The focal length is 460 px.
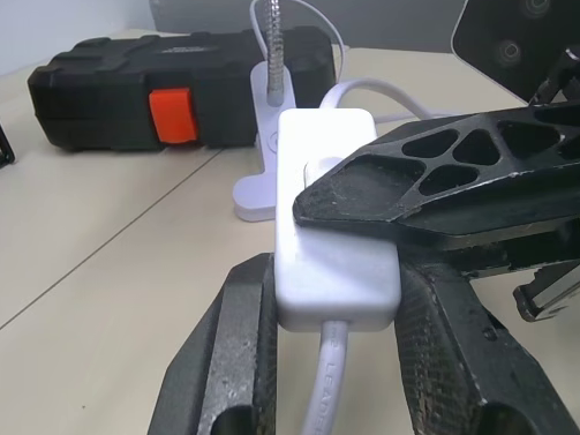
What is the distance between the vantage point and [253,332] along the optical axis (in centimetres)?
6.8

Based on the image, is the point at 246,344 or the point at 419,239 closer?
the point at 246,344

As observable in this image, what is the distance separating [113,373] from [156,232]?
0.327 ft

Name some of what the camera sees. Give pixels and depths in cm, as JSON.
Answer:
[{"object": "switch", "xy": [322, 166], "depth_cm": 9.5}]

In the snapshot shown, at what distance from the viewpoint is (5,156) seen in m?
0.360

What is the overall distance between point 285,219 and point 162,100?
0.892 ft

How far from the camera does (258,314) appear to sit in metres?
0.071

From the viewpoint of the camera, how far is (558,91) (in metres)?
0.128

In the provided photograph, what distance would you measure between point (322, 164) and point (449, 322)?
0.043 metres

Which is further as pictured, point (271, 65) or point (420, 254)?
point (271, 65)

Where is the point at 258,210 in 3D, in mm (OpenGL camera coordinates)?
(-19, 4, -277)

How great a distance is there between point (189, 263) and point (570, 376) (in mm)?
190

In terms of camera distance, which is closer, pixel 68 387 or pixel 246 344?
pixel 246 344

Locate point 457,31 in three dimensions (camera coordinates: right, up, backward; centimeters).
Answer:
(5.9, 6.6, -16.0)

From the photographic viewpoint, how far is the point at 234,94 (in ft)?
1.081

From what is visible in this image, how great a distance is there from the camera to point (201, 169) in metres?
0.339

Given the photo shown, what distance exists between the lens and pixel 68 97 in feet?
1.114

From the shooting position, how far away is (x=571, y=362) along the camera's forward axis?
7.35 inches
